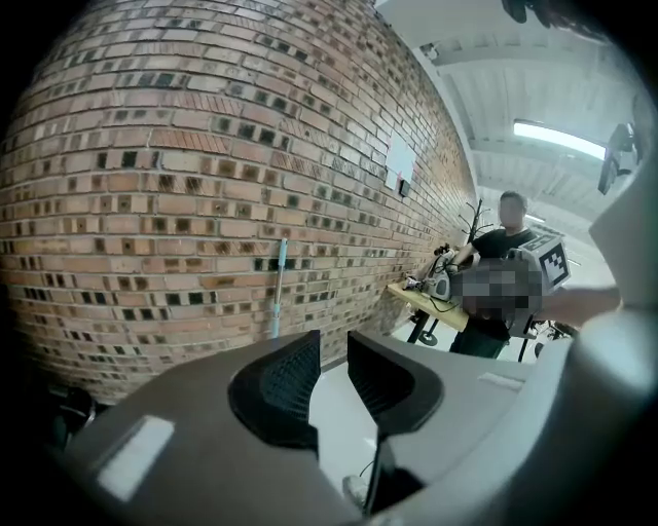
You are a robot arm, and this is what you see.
depth diff the surface at (376, 299) - the surface at (332, 269) (centimetres): 38.9
depth at the surface at (329, 259) (centimetres): 71.6
the surface at (381, 119) depth value (centimetres): 58.7
the surface at (404, 256) depth from viewpoint (centimetres): 116.8
the surface at (364, 269) observed depth (centimetres): 90.7
estimated depth of the surface at (226, 143) (centimetres): 33.0
